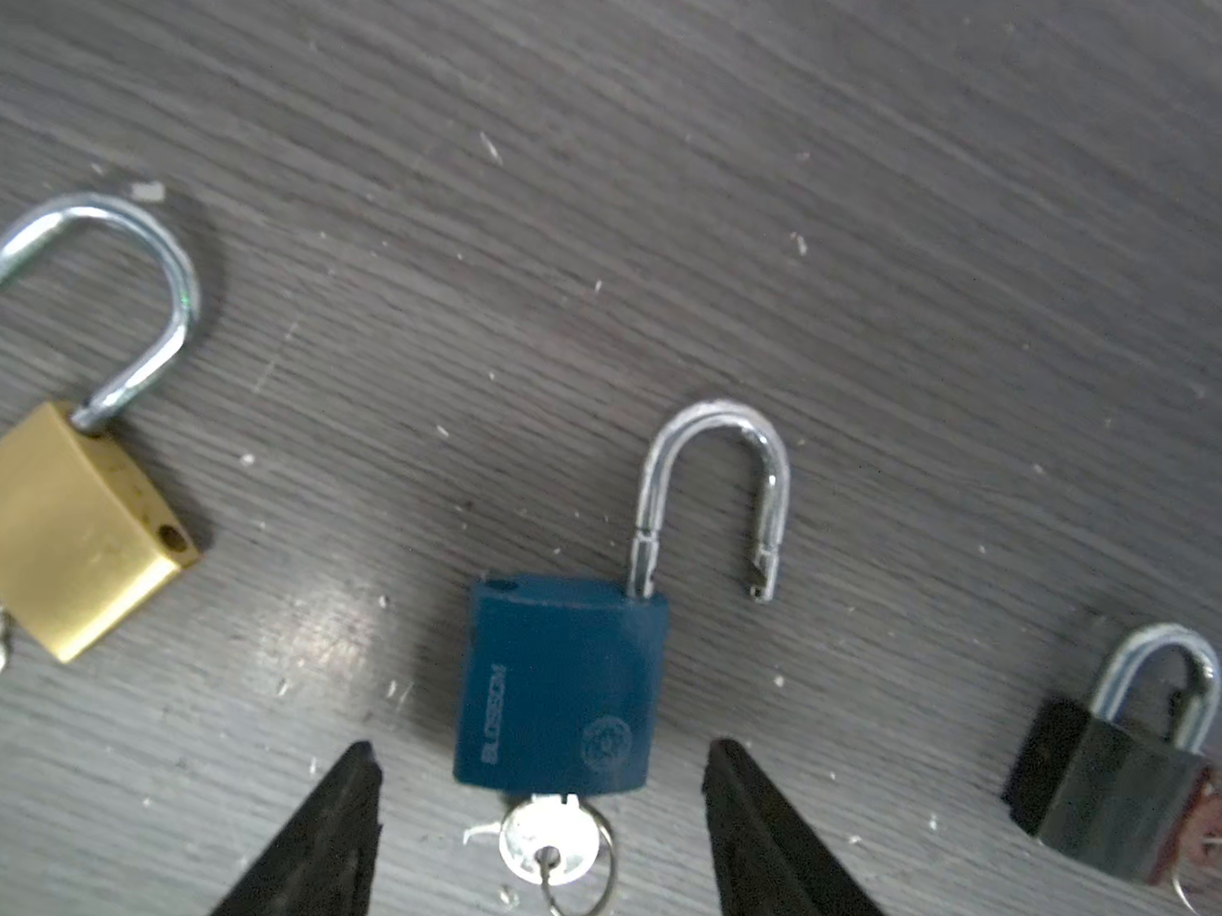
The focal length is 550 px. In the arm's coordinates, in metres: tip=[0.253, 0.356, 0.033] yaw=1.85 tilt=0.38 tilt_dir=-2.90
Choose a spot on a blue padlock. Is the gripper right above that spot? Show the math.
Blue padlock: pixel (562, 676)
Going straight down, the gripper lands at: (541, 752)
Error right in the picture ≈ 0.004 m
Error up in the picture ≈ 0.012 m
Picture right, in the arm's axes = (cos(yaw), sin(yaw)) = (cos(1.85), sin(1.85)) = (-0.276, 0.961)
Picture up, in the arm's axes = (-sin(yaw), cos(yaw)) = (-0.961, -0.276)
Move = error right · picture right + error up · picture up = 0.004 · (-0.276, 0.961) + 0.012 · (-0.961, -0.276) = (-0.013, 0.001) m
Goal = tip + move = (0.253, 0.356) + (-0.013, 0.001) = (0.240, 0.357) m
Length of the move = √((-0.013)² + 0.001²) = 0.013 m
Lined up (within 0.02 m)? 0.013 < 0.02, so yes
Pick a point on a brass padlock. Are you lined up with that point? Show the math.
Brass padlock: pixel (68, 534)
Going straight down, the gripper lands at: (541, 752)
Error right in the picture ≈ -0.081 m
Error up in the picture ≈ 0.038 m
Picture right, in the arm's axes = (cos(yaw), sin(yaw)) = (cos(1.85), sin(1.85)) = (-0.276, 0.961)
Picture up, in the arm's axes = (-sin(yaw), cos(yaw)) = (-0.961, -0.276)
Move = error right · picture right + error up · picture up = -0.081 · (-0.276, 0.961) + 0.038 · (-0.961, -0.276) = (-0.014, -0.088) m
Goal = tip + move = (0.253, 0.356) + (-0.014, -0.088) = (0.239, 0.268) m
Length of the move = √((-0.014)² + (-0.088)²) = 0.089 m
Lined up (within 0.02 m)? 0.089 ≥ 0.02, so no
